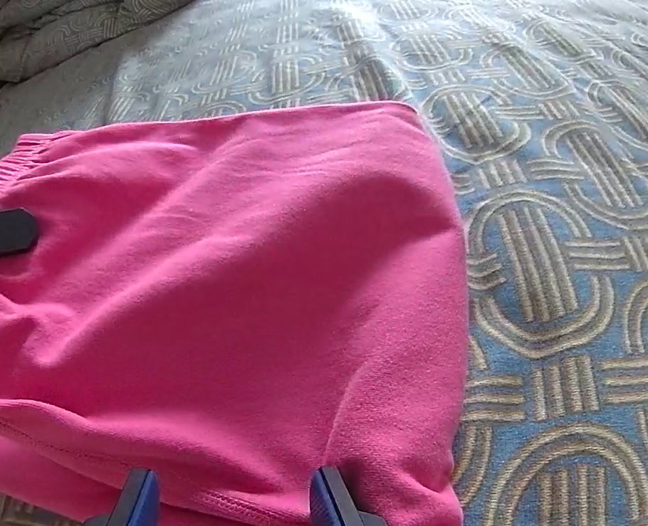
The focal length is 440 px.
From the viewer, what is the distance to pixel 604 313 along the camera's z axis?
0.506 ft

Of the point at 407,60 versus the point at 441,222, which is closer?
the point at 441,222

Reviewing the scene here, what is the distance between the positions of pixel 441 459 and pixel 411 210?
0.090 meters

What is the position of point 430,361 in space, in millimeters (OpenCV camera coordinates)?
(34, 29, 132)

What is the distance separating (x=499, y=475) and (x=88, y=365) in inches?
5.71

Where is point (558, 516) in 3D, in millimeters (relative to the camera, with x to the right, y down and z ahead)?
(81, 74, 111)

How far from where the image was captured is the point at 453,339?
140mm

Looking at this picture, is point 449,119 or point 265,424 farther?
point 449,119

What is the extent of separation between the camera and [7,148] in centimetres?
51.4

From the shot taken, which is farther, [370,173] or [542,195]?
[542,195]

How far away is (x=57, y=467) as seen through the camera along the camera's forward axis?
141 millimetres

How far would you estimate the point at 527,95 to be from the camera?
0.862 ft

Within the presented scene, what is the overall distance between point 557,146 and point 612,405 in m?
0.150

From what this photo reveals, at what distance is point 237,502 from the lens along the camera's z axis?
0.112 meters

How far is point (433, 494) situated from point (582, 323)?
96 mm

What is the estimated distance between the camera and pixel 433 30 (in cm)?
35.7

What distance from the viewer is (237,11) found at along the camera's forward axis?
56.1 centimetres

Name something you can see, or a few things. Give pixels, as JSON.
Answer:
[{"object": "bed", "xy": [624, 307]}]
